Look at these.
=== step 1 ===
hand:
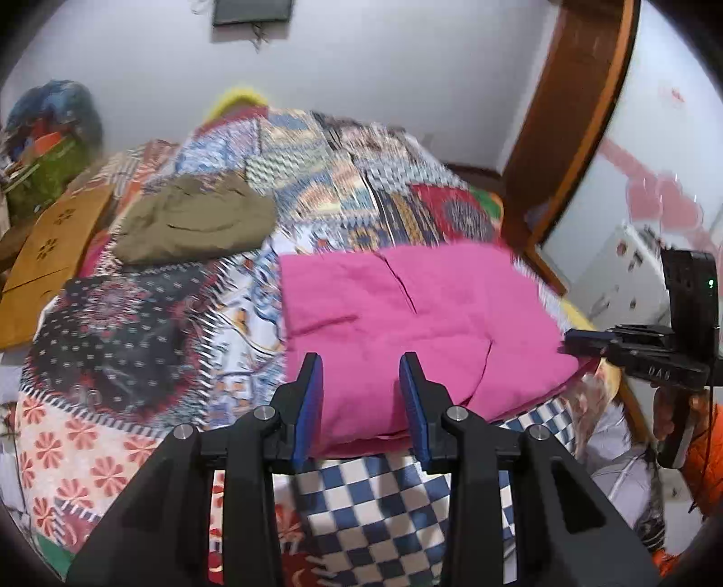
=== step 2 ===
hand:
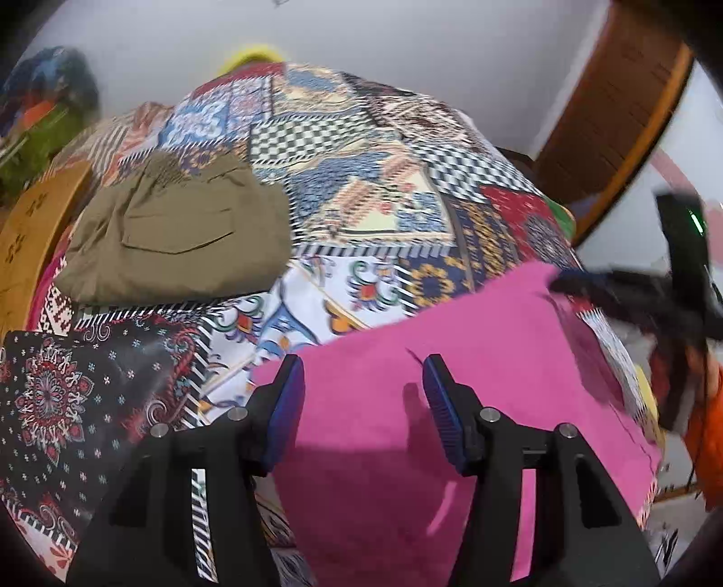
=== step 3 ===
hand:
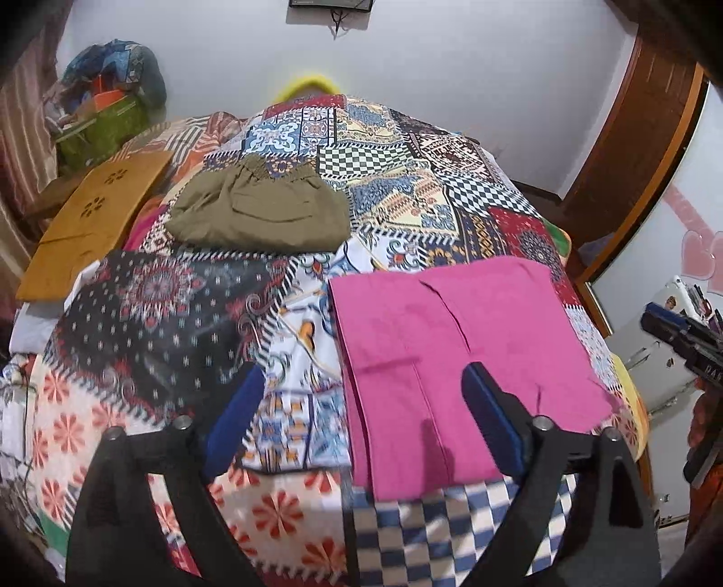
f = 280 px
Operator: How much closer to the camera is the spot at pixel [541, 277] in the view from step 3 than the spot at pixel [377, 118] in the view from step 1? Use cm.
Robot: 118.3 cm
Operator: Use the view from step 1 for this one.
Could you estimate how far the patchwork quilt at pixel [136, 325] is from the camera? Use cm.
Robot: 21.4 cm
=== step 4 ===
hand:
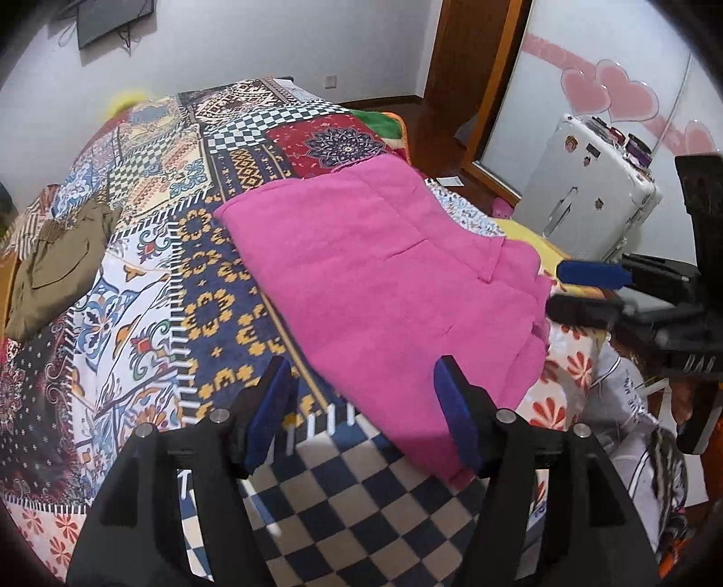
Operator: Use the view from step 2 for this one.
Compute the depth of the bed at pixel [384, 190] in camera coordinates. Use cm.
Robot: 26.6 cm
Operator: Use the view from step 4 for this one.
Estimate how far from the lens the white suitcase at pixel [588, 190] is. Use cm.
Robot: 56.1 cm
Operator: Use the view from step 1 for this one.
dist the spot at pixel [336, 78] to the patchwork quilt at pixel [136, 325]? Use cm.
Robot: 161.8 cm
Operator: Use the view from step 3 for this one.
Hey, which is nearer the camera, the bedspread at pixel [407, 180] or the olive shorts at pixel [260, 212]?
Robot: The olive shorts
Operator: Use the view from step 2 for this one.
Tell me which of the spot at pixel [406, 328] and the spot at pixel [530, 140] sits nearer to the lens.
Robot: The spot at pixel [406, 328]
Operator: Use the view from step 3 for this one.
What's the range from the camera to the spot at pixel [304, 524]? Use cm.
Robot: 13.3 cm
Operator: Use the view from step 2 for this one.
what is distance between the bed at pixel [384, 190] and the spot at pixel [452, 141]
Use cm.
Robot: 24.1 cm
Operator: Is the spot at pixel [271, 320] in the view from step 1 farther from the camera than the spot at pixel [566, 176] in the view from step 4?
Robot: Nope
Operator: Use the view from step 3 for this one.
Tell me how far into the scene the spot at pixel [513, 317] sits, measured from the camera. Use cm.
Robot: 25.1 cm
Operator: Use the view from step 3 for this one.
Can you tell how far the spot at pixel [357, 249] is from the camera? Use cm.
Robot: 33.8 cm
